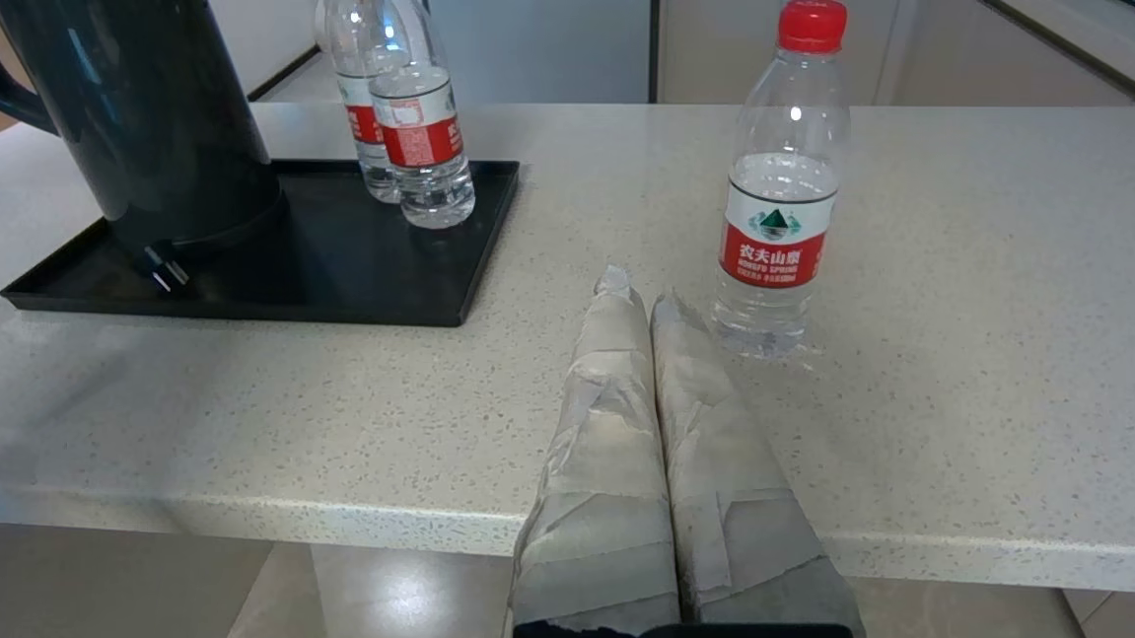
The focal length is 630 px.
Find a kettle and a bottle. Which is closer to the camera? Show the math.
Kettle: at (140, 100), depth ≈ 43.2 cm
Bottle: at (793, 116), depth ≈ 31.1 cm
Compare the depths: 31.1 < 43.2
Answer: bottle
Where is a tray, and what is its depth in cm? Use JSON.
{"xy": [346, 267], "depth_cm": 48.3}
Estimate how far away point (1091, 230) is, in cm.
50.3
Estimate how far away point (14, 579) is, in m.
0.721
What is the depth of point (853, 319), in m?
0.423
